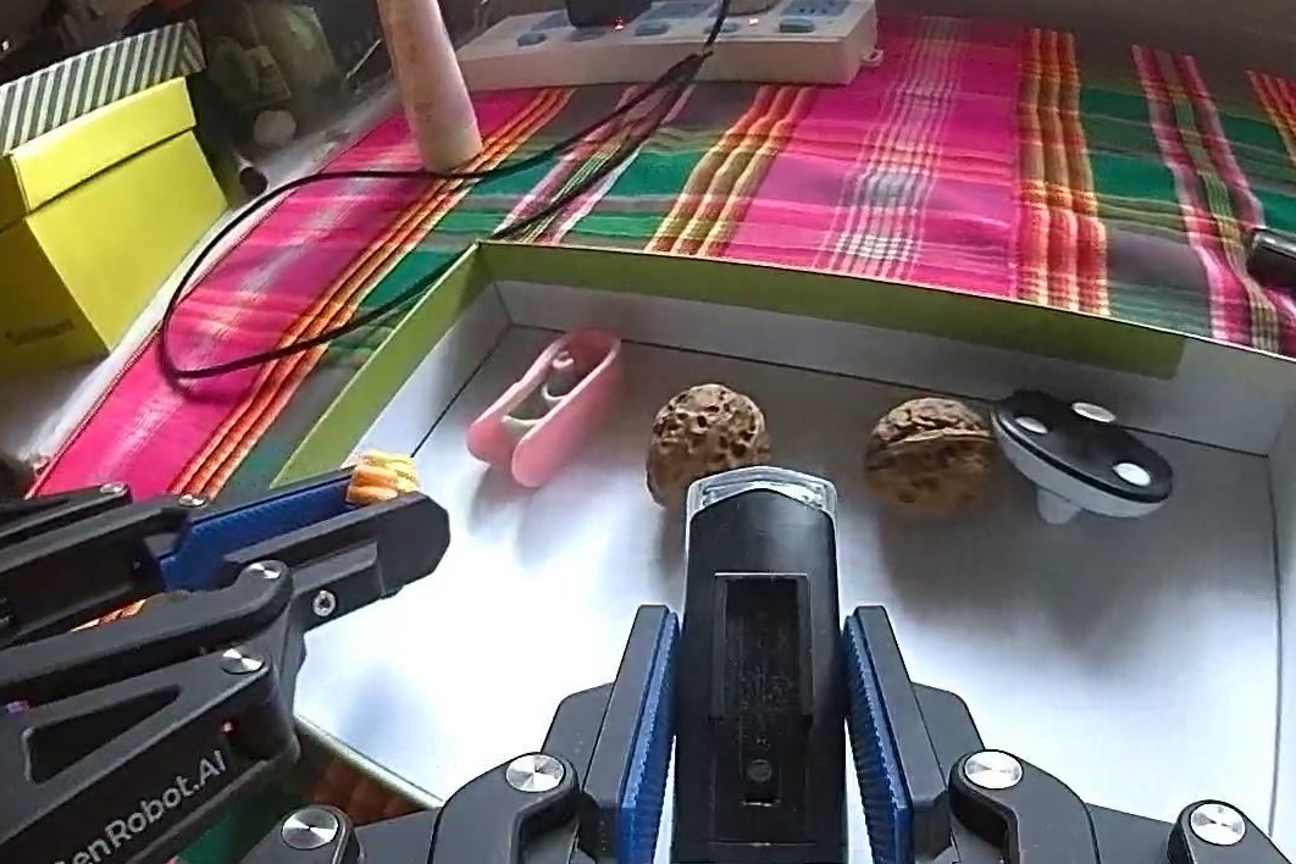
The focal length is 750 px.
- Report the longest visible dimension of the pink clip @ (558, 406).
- 1.9 inches
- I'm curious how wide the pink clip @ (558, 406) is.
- 1.0 inches
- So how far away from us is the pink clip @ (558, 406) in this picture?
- 7.5 inches
